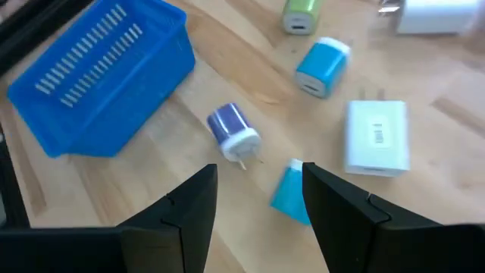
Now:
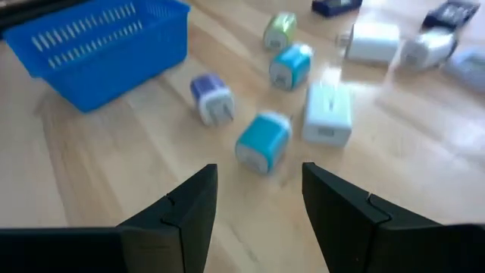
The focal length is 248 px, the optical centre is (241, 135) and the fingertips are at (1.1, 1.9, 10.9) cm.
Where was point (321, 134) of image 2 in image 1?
[368, 170]
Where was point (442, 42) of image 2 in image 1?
out of view
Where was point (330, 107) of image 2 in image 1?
[378, 140]
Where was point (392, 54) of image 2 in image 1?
[463, 22]
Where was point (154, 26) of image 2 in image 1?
[154, 48]
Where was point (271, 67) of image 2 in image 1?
[298, 72]
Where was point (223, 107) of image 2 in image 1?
[249, 148]
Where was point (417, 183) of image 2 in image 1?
out of view
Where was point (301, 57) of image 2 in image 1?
[335, 60]
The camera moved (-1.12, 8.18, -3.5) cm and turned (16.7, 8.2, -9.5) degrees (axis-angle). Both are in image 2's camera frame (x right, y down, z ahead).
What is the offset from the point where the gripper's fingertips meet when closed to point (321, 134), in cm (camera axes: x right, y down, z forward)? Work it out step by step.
In image 1: (368, 170)
Lens distortion: small
With the camera's turn undone = (368, 170) rotated by (-16.7, -8.2, 9.5) degrees = (322, 263)
Parallax in y = 263 - 134 = 129 px
Pixels from centre = 263 - 135 = 128 px
Depth = (focal length * move down - pixels from centre * move ahead) / parallax = (248 * 8.18 - 128 * (-3.5)) / 129 = (2028.64 - (-448)) / 129 = 2476.64 / 129 = 19.2 cm
Right of the camera = (x - centre x) * depth / focal length = (321 - 241) * 19.2 / 248 = 6.2 cm
Down from the camera = (y - centre y) * depth / focal length = (134 - 135) * 19.2 / 248 = -0.1 cm
From the fingertips = (right, down, depth) - fingertips = (6.2, -0.1, 19.2) - (1.1, 1.9, 10.9) = (5.1, -2.0, 8.3) cm
If I closed now, would that point be between the fingertips? no
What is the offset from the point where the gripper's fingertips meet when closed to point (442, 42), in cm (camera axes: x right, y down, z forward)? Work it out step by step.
In image 1: out of view, so can't triangulate
Depth by eye ≈ 22.9 cm
Right of the camera ≈ 18.8 cm
Down from the camera ≈ -8.7 cm
From the fingertips = (right, down, depth) - fingertips = (18.8, -8.7, 22.9) - (1.1, 1.9, 10.9) = (17.7, -10.6, 12.0) cm
If I closed now, would that point be between the fingertips? no
